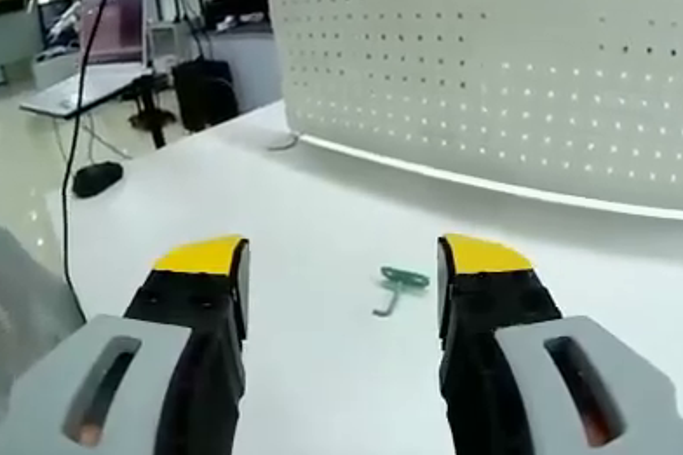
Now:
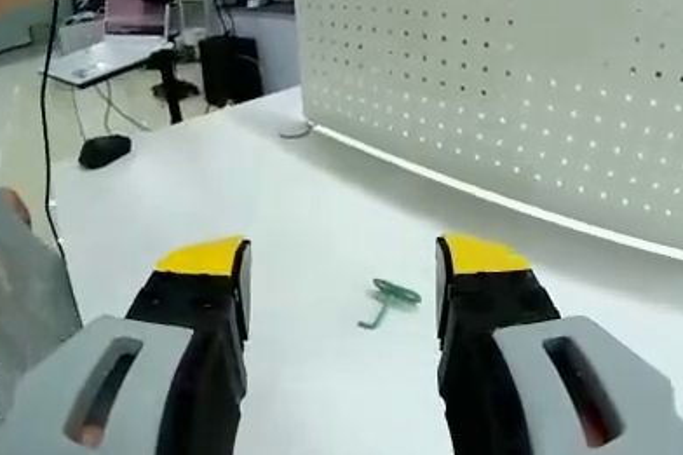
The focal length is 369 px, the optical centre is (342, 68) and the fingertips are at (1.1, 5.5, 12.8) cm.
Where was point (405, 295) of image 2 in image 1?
[413, 279]
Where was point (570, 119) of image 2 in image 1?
[548, 100]
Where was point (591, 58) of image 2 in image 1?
[561, 41]
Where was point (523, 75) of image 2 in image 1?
[499, 64]
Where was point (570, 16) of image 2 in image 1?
[538, 4]
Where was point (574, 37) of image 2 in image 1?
[543, 23]
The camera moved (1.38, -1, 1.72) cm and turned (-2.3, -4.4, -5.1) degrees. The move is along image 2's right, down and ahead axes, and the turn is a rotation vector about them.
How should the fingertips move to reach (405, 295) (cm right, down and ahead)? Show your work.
Same point in image 1: (413, 279)
Lens distortion: too large to triangulate
Estimated depth ≈ 25.3 cm
Right of the camera ≈ 5.1 cm
Down from the camera ≈ 18.2 cm
From the fingertips = (right, down, depth) − fingertips = (5.1, 18.2, 25.3) − (1.1, 5.5, 12.8) = (4.0, 12.7, 12.5) cm
Between the fingers? no
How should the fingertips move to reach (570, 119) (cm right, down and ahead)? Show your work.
Same point in image 1: (548, 100)
Lens distortion: too large to triangulate
Estimated depth ≈ 30.1 cm
Right of the camera ≈ 21.8 cm
Down from the camera ≈ 4.9 cm
From the fingertips = (right, down, depth) − fingertips = (21.8, 4.9, 30.1) − (1.1, 5.5, 12.8) = (20.7, -0.6, 17.3) cm
Between the fingers? no
